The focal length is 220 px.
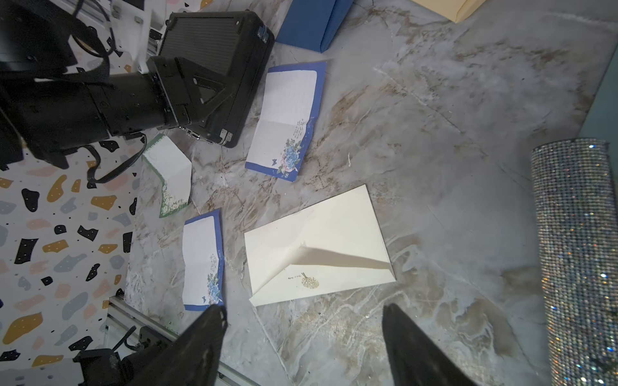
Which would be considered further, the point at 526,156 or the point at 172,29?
the point at 172,29

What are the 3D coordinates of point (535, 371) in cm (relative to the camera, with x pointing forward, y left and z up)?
(17.9, -19.1, -13.9)

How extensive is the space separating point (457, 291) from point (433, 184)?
0.335ft

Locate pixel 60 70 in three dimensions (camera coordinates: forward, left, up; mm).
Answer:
(189, 212, 99)

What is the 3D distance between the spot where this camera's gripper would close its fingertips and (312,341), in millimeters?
233

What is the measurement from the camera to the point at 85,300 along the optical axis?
22.73 inches

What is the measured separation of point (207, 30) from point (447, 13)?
386 mm

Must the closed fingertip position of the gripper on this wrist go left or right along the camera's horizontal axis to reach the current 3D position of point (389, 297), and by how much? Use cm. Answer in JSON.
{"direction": "right", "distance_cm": 9.5}

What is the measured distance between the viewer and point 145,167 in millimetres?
602

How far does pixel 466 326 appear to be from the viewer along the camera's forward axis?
206mm

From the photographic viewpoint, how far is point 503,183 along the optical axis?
20.4 cm

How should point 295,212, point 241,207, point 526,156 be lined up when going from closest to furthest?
point 526,156
point 295,212
point 241,207

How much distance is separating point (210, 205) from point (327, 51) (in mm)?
331

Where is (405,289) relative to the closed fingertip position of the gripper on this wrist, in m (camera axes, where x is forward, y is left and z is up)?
(0.142, -0.110, -0.049)

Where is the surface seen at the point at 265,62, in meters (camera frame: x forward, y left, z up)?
(0.390, 0.070, 0.216)

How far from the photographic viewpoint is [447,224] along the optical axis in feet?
0.734

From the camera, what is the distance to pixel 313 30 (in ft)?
1.124

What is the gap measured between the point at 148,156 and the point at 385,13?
0.538m

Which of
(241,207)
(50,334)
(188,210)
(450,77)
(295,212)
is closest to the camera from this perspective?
(450,77)

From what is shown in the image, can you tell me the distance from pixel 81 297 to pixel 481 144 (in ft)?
2.941

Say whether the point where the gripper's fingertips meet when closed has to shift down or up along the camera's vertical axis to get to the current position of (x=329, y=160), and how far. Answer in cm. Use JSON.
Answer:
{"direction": "up", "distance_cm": 9.1}

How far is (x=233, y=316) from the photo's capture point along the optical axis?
36.4 cm

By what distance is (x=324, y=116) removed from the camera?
0.317 meters

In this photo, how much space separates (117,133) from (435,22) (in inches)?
14.73

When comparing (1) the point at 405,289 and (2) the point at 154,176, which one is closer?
(1) the point at 405,289

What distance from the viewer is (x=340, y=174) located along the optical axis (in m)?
0.293
